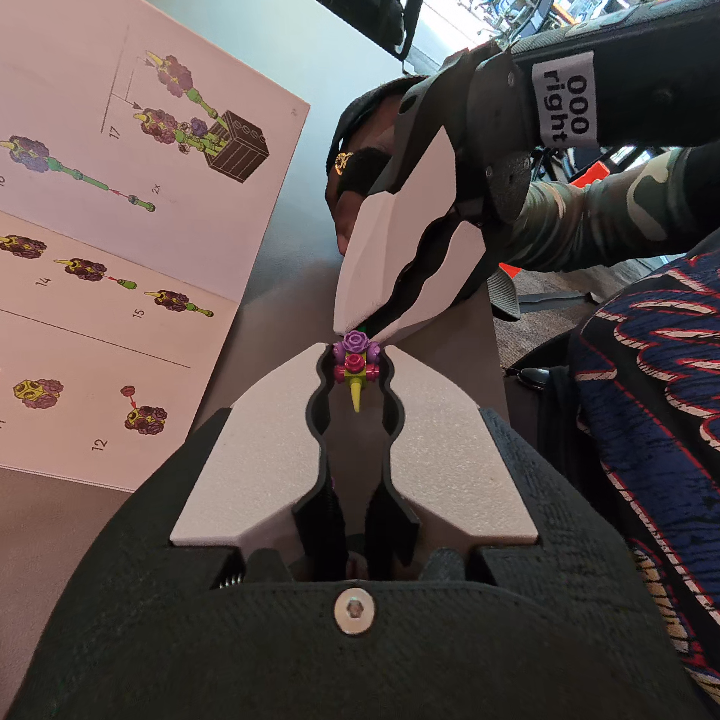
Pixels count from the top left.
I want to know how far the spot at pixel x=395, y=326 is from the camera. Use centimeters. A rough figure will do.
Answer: Estimated at 14 centimeters.
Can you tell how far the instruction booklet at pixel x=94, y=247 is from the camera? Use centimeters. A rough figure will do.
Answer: I'd say 16 centimeters.
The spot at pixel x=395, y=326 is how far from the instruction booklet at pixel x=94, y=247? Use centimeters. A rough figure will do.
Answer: About 15 centimeters apart.
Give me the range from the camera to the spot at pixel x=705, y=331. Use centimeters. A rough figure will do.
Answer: It's roughly 20 centimeters from the lens.
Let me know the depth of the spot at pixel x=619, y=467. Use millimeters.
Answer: Roughly 205 millimeters from the viewpoint.
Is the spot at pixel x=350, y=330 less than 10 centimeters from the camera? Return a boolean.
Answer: false
